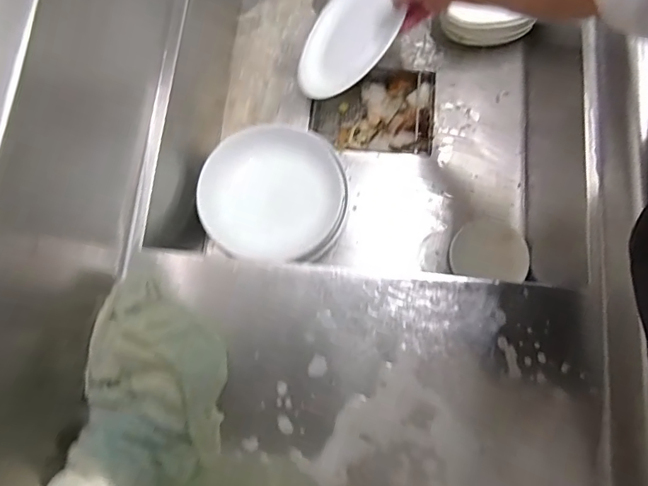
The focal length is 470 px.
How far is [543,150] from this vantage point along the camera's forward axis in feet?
2.253

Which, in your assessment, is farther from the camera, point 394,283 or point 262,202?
point 262,202

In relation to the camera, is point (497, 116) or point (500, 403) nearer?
point (500, 403)

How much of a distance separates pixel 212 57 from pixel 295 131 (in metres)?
0.244

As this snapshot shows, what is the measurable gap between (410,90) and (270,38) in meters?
0.268

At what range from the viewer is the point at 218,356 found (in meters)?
0.501

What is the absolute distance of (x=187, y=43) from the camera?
794 mm

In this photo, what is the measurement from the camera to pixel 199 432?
49.3cm

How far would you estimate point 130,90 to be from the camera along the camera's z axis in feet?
2.381

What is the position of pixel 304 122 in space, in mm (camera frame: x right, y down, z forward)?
(-32, -202, 773)

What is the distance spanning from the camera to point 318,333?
0.516 metres

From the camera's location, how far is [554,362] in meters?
0.494

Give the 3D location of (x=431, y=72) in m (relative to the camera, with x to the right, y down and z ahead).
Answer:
(0.185, -0.294, 0.790)

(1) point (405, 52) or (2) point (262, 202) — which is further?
(1) point (405, 52)

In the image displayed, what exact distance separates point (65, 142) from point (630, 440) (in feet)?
2.587

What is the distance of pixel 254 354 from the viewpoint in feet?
1.671

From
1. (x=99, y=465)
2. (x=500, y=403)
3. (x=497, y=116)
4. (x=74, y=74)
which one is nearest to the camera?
(x=99, y=465)

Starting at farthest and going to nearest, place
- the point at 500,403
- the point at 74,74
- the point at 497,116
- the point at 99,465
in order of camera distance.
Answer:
the point at 497,116 → the point at 74,74 → the point at 500,403 → the point at 99,465

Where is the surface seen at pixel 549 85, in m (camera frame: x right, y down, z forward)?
(0.327, -0.229, 0.668)

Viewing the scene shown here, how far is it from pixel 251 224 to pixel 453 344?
34.9 cm

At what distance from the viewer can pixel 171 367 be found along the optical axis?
0.480 m

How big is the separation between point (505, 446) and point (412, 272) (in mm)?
298

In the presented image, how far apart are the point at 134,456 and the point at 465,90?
703 mm
